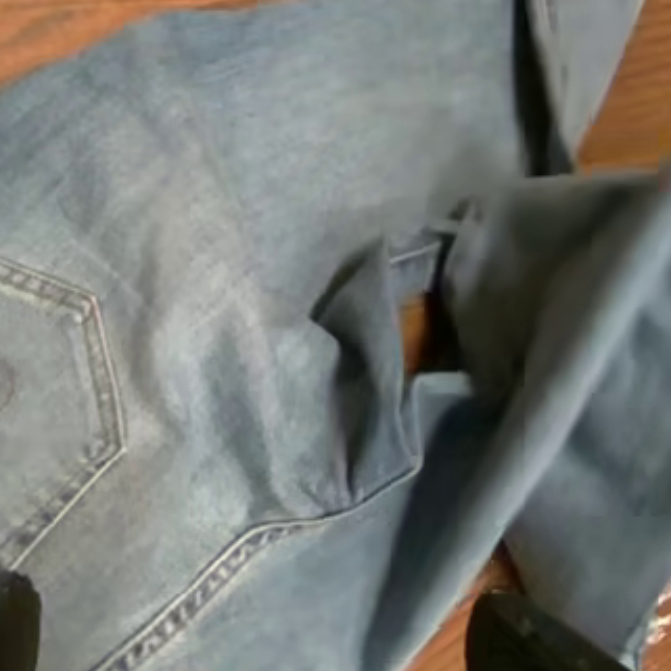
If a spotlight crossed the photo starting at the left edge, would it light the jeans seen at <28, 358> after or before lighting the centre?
Before

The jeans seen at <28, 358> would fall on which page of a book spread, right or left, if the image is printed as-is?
Left

